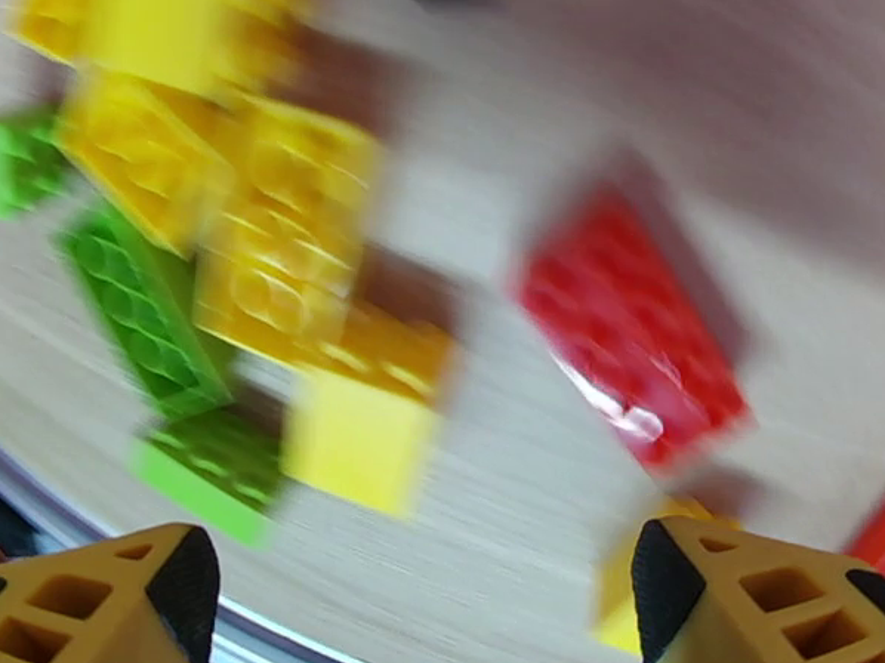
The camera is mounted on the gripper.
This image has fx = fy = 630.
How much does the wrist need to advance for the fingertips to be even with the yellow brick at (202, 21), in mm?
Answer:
About 73 millimetres.
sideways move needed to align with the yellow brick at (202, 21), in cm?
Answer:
Left: 4.8 centimetres.
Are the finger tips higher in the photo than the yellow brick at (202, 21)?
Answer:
No.
